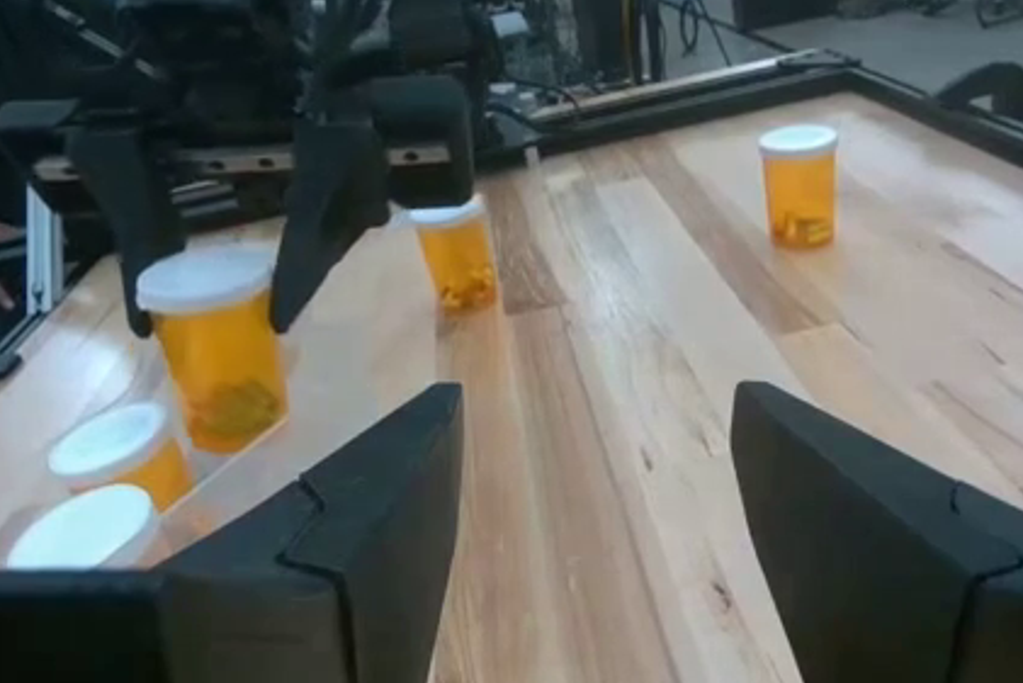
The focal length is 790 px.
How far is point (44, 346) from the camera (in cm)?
58.4
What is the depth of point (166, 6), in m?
0.270
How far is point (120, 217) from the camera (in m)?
0.298
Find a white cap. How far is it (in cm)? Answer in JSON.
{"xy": [207, 280], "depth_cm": 28.0}
